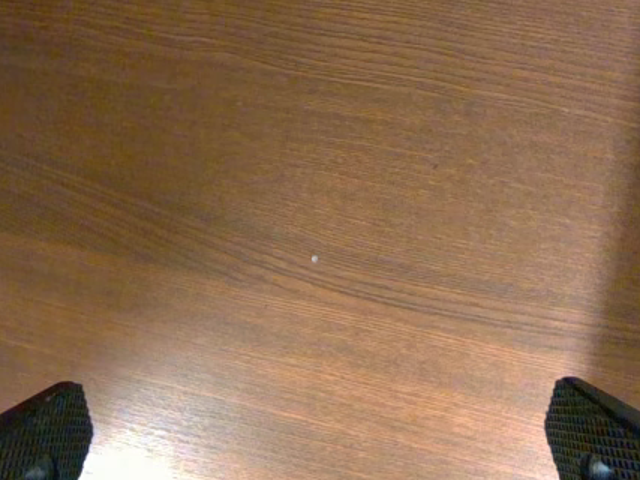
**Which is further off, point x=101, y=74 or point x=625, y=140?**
Point x=101, y=74 sits farther back.

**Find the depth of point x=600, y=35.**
0.341 m.

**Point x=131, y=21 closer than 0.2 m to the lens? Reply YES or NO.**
NO

